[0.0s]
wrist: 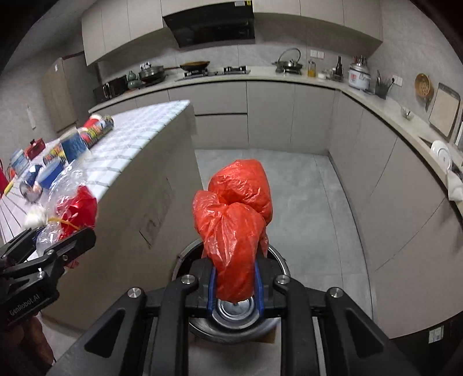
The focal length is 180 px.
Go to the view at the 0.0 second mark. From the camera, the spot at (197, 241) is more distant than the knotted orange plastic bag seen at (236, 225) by 28.1 cm.
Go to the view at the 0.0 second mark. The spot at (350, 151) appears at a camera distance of 116.5 cm.
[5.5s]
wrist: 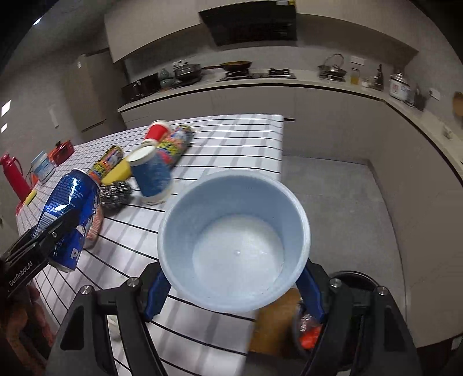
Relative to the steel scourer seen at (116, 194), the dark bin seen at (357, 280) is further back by 5.2 cm.
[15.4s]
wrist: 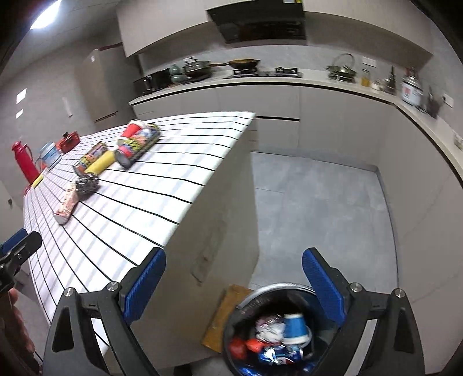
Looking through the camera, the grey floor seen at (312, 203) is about 129.8 cm away.
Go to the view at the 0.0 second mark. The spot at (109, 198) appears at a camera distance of 25.0 cm.
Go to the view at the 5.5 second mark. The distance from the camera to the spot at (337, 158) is 160.4 cm.
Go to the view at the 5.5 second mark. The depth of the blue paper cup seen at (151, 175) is 25.2 cm.
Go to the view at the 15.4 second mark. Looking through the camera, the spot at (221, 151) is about 33.7 cm away.
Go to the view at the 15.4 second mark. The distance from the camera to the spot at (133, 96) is 198.0 cm.
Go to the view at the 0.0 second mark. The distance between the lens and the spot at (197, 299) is 6.7 cm.
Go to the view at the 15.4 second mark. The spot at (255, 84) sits 130.8 cm from the camera.
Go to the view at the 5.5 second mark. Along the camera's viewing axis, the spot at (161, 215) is 26.1 cm out.
